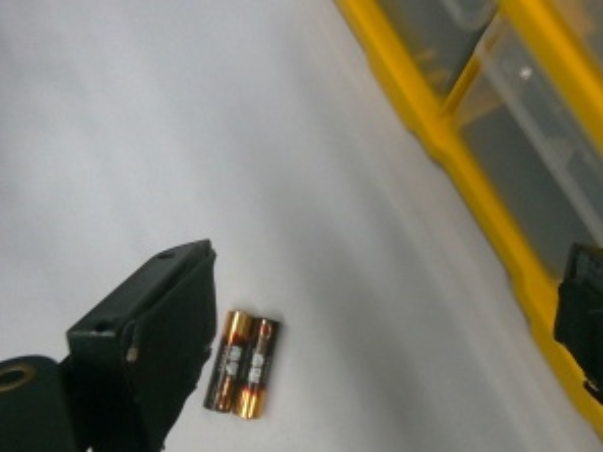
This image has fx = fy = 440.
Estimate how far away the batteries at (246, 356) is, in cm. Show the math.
Real size ≈ 4.7 cm
Edge pixels: (232, 411), (257, 316)
Apparent size = √((257 - 232)² + (411 - 316)²) = 98 px
Depth = focal length · real size / apparent size = 440 · 4.7 / 98 = 21.1 cm
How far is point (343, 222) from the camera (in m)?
0.257
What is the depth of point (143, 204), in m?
0.248
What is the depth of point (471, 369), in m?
0.244
